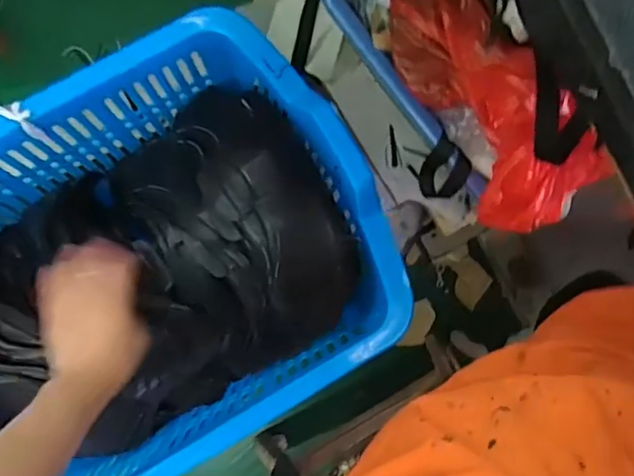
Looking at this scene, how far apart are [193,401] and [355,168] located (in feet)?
1.148

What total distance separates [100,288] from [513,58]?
0.419 meters

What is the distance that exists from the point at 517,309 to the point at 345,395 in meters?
0.335

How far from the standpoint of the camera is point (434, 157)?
63.9 cm

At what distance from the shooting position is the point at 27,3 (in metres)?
1.015

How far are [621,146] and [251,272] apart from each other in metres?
0.410

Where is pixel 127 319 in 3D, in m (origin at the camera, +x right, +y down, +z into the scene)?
(-0.165, 0.073, 0.526)

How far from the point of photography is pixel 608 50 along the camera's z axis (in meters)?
0.280

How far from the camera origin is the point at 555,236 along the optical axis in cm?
90.3

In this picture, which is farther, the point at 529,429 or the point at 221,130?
the point at 221,130

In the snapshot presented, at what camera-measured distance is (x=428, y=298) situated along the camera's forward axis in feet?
3.234

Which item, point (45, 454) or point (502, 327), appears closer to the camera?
point (45, 454)

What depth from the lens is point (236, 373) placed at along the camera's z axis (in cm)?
73.6

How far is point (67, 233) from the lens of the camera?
2.126 feet

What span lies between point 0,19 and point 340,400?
83.4 cm

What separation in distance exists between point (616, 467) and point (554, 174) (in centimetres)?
28.4

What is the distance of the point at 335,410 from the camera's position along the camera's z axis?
100.2cm

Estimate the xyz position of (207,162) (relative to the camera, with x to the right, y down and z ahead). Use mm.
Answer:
(-107, -74, 602)

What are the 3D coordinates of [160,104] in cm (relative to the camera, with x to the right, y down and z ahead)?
(-17.7, -15.1, 70.1)

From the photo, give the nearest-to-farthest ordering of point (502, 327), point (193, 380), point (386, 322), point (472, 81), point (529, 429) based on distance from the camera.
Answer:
point (529, 429) < point (472, 81) < point (386, 322) < point (193, 380) < point (502, 327)

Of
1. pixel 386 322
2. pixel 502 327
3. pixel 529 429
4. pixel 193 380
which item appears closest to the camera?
pixel 529 429

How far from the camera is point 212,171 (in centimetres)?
59.9

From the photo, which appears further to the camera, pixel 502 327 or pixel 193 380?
pixel 502 327
